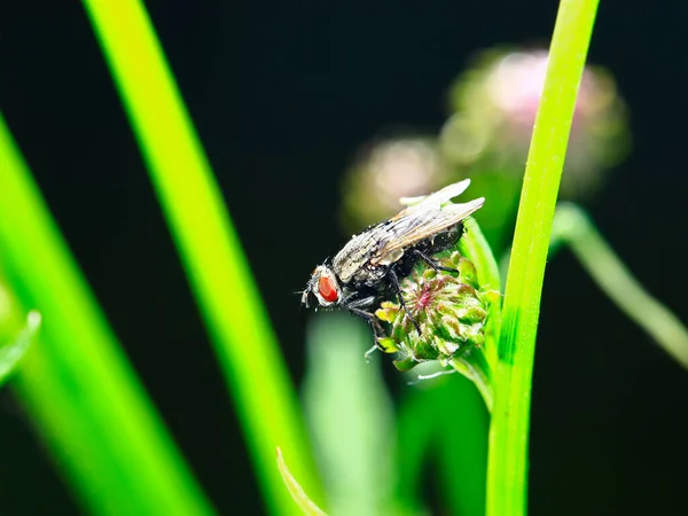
The blurred pink bud at (514, 119), length end to end? Reply in plain English.
The longest visible dimension of the blurred pink bud at (514, 119) is 12 mm.
How far into the scene is the spiky bud at (437, 314), counting from the camera? Reply in plain English.
The camera depth at the spiky bud at (437, 314) is 50 mm.
